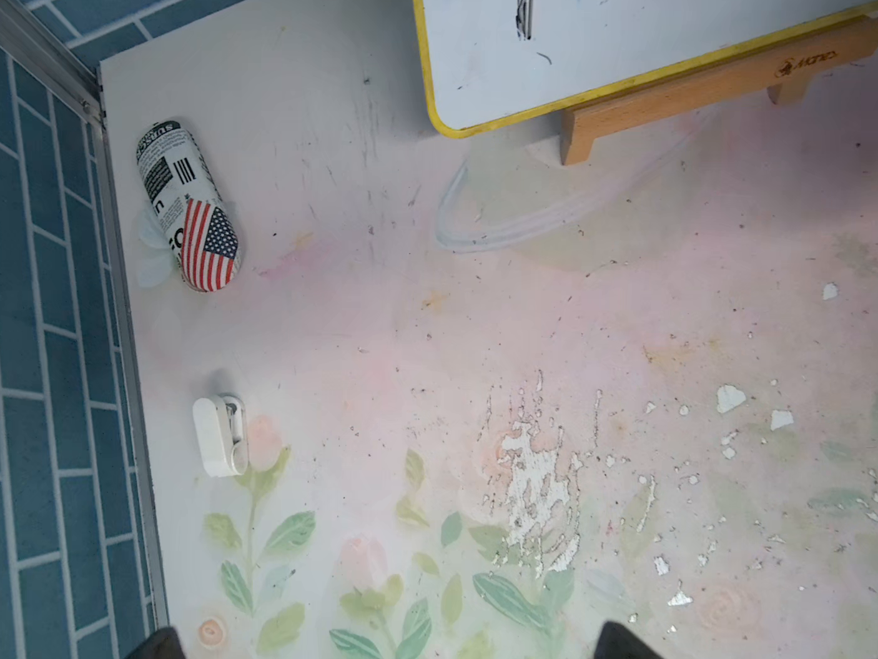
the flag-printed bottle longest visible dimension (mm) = 159
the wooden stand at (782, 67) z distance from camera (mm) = 273
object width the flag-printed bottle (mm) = 62
